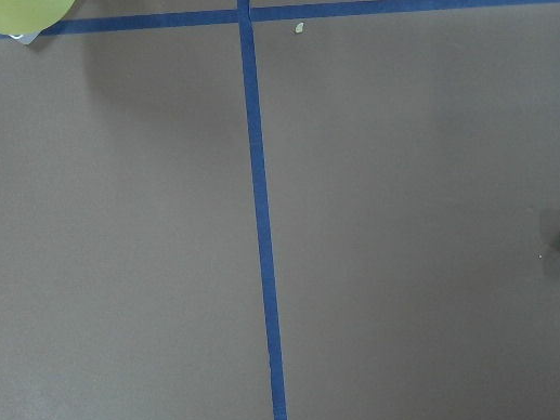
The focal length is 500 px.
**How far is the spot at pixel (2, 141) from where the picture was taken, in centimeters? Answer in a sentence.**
The camera sees the spot at pixel (2, 141) at a depth of 36.7 centimeters.

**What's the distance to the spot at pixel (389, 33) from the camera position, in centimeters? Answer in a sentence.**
The range from the camera to the spot at pixel (389, 33) is 37.6 centimeters.

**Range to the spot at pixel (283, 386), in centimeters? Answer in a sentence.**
From the viewpoint of this photo, the spot at pixel (283, 386) is 38.1 centimeters away.

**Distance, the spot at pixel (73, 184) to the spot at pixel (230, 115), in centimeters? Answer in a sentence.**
The spot at pixel (230, 115) lies at a distance from the spot at pixel (73, 184) of about 12.5 centimeters.

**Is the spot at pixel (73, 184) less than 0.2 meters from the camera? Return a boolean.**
False

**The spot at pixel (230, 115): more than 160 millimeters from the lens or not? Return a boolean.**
True

